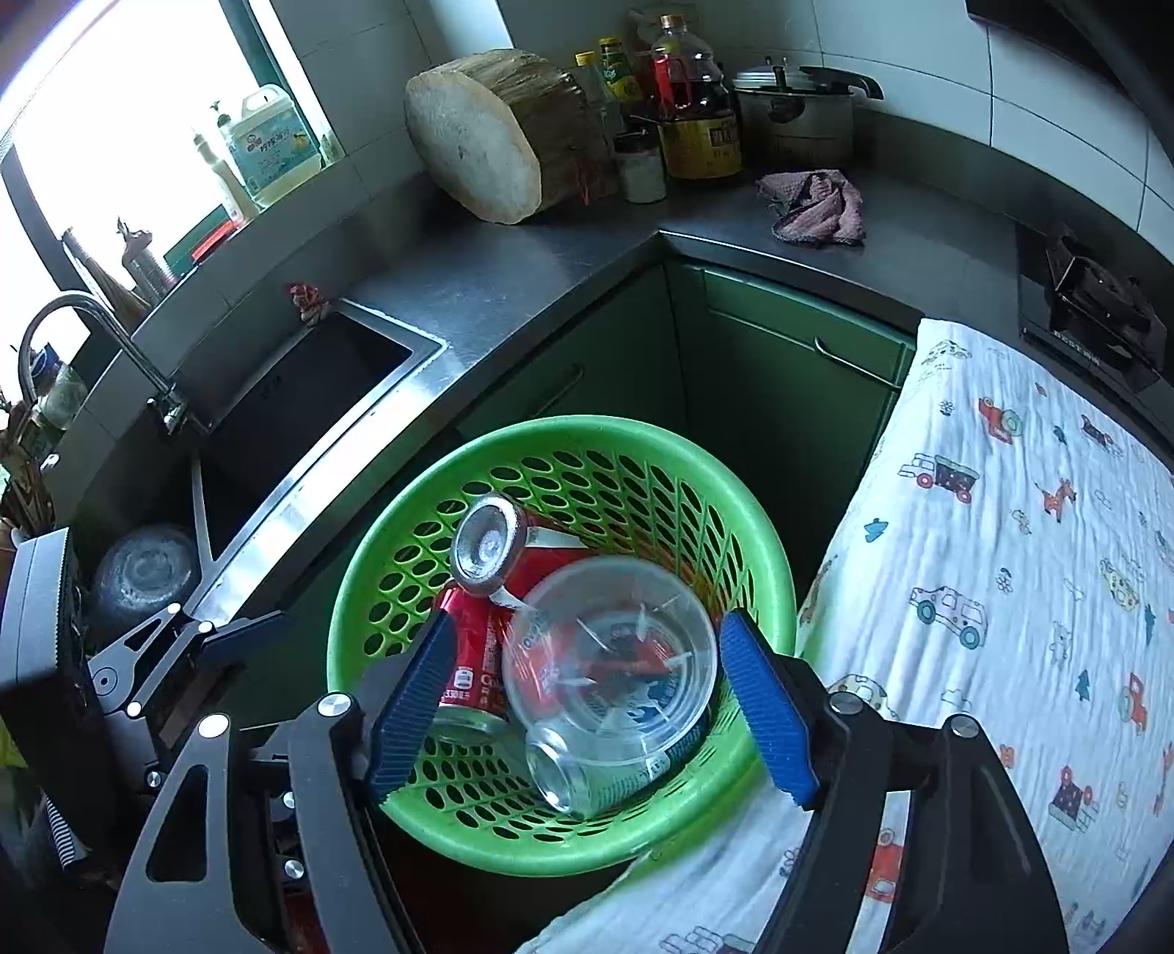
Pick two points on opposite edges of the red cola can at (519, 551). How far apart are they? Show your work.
Actual span ≈ 5.9 cm
Edges: (494, 601), (539, 514)
Apparent span = √((539 - 494)² + (601 - 514)²) = 98 px
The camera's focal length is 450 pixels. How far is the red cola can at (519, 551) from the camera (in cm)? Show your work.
Depth = focal length × actual span / apparent span = 450 × 5.9 / 98 = 27.1 cm
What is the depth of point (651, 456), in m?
0.270
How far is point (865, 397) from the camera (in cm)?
44.0
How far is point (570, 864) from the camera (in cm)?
14.7
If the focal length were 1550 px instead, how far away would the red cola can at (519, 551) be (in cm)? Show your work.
Depth = focal length × actual span / apparent span = 1550 × 5.9 / 98 = 93.3 cm
